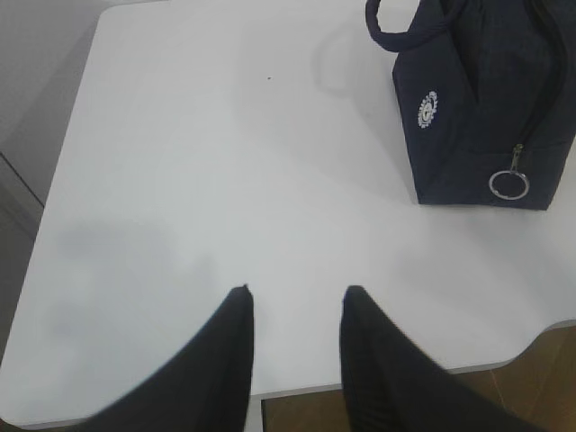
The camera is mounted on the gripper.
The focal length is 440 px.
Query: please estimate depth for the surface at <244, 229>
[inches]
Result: About 17.4 inches.
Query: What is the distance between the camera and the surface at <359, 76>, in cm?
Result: About 56.9 centimetres.
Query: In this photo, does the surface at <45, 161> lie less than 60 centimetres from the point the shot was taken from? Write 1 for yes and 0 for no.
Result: 0
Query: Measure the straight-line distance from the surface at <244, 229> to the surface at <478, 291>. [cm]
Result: About 22.3 centimetres.
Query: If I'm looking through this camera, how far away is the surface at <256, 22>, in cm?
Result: About 65.4 centimetres.
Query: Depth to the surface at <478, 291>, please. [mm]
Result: About 390 millimetres.
